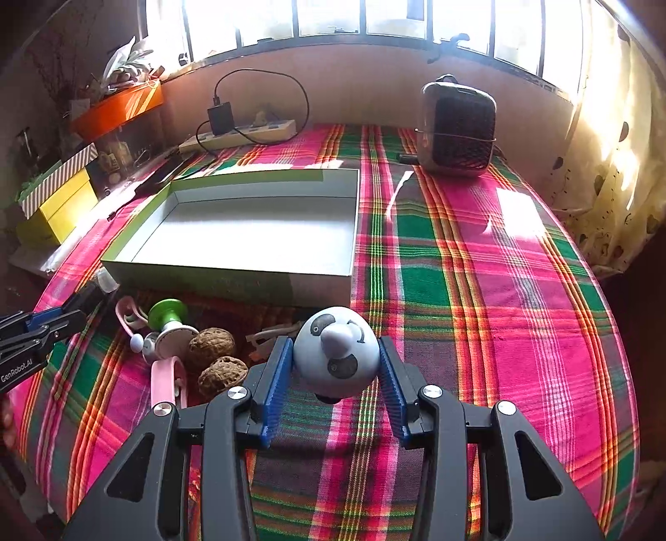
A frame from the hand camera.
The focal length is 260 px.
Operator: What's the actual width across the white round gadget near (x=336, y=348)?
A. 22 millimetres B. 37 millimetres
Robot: B. 37 millimetres
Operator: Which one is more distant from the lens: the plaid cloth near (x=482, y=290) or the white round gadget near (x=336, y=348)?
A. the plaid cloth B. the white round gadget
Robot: A. the plaid cloth
